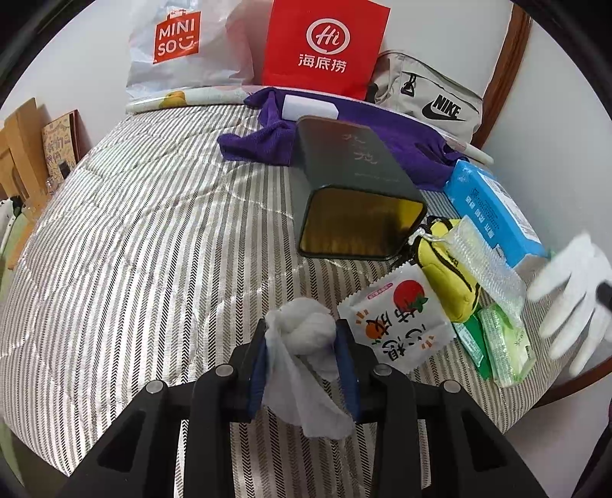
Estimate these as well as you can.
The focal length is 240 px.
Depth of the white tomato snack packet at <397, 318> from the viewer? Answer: approx. 13.4 cm
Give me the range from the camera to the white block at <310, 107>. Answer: approx. 28.5 cm
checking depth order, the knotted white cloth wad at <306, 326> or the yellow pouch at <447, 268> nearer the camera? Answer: the knotted white cloth wad
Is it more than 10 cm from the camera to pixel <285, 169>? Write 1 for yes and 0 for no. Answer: 1
